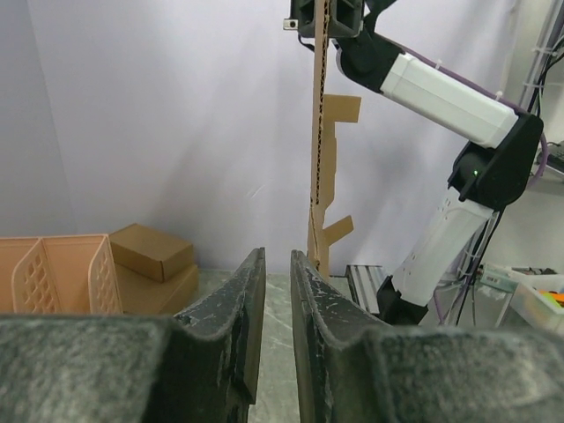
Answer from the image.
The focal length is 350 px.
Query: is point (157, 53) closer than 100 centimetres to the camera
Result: Yes
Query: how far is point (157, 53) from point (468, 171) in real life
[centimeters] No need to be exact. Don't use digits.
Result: Sixty-three centimetres
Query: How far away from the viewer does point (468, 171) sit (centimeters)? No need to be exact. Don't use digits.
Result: Forty-nine centimetres
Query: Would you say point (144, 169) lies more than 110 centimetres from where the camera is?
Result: No
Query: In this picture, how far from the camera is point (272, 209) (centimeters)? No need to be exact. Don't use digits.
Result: Eighty-five centimetres
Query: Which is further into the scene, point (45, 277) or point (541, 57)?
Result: Point (541, 57)
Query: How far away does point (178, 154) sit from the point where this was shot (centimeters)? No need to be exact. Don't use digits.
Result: Eighty centimetres
